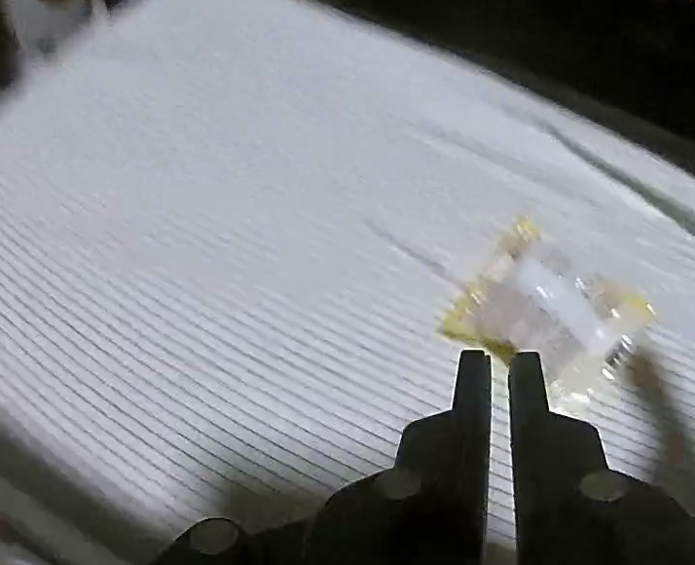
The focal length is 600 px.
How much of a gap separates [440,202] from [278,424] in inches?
4.64

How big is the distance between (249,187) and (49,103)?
13.2cm

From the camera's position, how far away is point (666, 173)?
25.9cm

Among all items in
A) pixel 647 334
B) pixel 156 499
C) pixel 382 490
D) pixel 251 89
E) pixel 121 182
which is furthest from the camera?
pixel 251 89

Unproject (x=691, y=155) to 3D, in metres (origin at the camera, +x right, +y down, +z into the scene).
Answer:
(0.188, -0.068, 0.287)

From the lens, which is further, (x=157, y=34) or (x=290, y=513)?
(x=157, y=34)

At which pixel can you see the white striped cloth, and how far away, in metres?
(201, 184), 0.258 metres

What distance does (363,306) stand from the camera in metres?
0.229

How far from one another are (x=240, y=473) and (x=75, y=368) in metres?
0.074

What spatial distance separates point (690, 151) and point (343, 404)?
23.7 cm

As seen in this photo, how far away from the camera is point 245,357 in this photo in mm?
216

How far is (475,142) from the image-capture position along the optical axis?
273mm

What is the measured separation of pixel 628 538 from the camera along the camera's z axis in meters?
0.072

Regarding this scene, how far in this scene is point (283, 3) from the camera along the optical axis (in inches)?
12.52

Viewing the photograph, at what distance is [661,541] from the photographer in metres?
0.070

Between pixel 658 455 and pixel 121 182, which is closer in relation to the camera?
pixel 658 455

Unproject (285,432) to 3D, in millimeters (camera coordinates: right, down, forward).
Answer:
(-23, 51, 202)

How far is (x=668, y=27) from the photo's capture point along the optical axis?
25.76 inches
